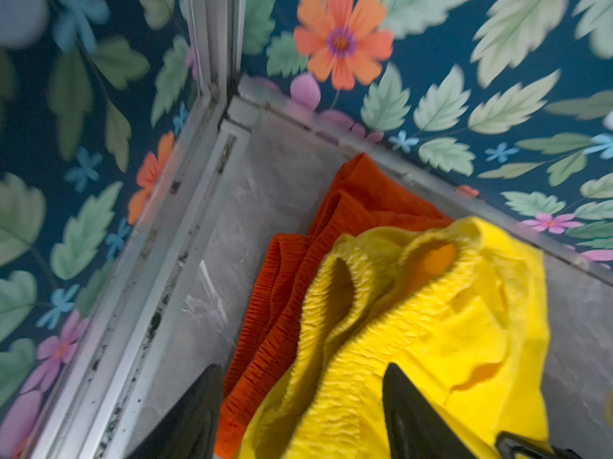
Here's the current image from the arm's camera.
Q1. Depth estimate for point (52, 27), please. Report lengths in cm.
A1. 12.3 cm

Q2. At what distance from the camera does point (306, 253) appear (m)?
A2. 0.215 m

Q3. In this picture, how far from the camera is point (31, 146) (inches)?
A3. 5.3 in

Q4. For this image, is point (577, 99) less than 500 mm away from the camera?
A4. yep

